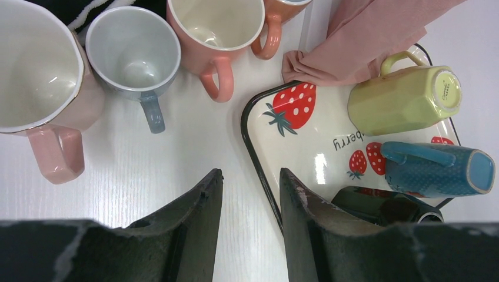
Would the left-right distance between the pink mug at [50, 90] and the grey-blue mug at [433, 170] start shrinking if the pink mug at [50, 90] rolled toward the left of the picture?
no
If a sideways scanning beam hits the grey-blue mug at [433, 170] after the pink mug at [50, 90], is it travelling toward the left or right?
right
